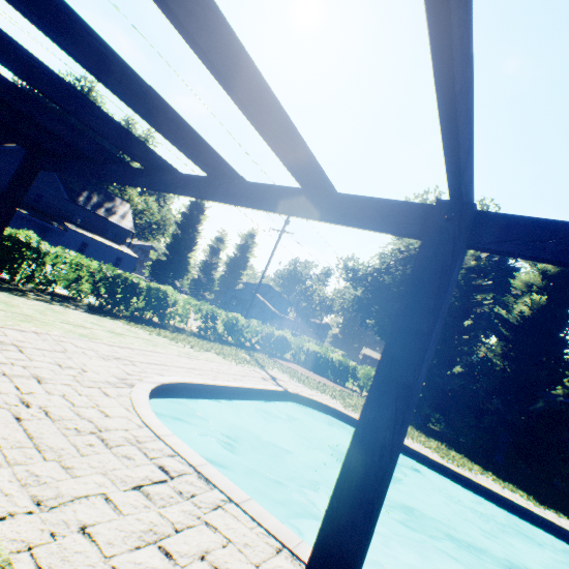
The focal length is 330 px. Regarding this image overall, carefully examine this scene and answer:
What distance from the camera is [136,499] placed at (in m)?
3.65

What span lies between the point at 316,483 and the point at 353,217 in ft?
47.2

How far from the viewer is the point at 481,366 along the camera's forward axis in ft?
60.8

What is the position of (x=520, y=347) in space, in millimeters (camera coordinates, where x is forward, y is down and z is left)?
(17259, 3285, -12498)

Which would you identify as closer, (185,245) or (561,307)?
(561,307)

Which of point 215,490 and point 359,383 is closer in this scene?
point 215,490

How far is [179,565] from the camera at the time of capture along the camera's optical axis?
3.03m

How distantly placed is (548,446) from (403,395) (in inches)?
872

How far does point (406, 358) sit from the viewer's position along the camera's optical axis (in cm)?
128

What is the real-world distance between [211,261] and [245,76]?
227 feet

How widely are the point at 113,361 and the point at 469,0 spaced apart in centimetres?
886

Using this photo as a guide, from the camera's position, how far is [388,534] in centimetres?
1135

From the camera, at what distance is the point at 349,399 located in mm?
18188

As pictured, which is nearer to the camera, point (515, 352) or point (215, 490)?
point (215, 490)

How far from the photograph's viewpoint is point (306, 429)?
13735 millimetres

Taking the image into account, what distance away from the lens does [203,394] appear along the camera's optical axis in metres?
9.39

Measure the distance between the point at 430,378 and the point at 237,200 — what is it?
2068 cm

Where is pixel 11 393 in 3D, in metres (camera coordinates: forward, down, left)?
(4.74, 1.51, 3.77)

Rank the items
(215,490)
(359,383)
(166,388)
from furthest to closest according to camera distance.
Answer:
(359,383), (166,388), (215,490)

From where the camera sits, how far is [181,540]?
3.33 metres

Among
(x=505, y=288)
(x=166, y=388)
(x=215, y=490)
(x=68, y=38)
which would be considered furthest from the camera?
(x=505, y=288)

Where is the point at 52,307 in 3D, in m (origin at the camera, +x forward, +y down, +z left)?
(10.97, 0.74, 7.51)

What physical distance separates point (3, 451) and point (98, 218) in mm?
51752
